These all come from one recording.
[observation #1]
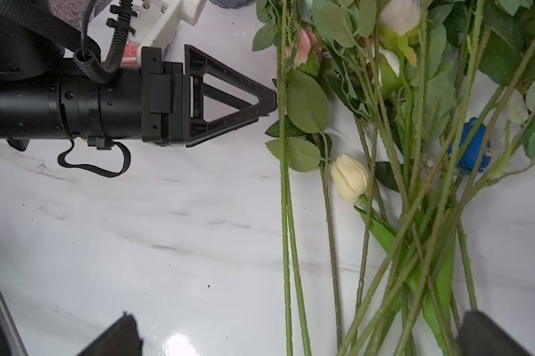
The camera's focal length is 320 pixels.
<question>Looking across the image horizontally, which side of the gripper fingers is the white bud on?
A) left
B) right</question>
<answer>B</answer>
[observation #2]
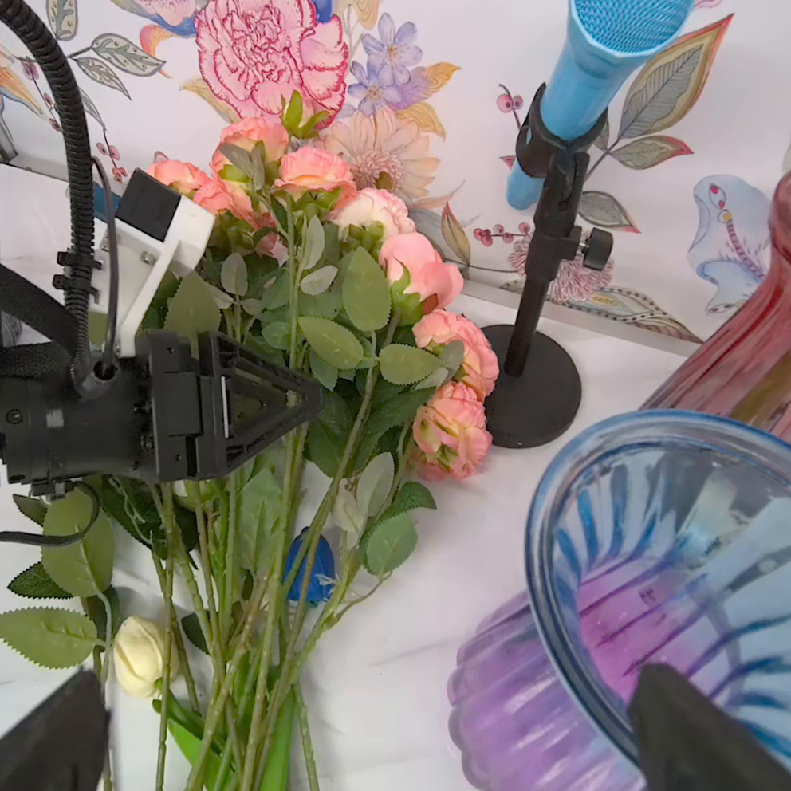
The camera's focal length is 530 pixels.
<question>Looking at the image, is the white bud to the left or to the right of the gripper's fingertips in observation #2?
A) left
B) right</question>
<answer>A</answer>
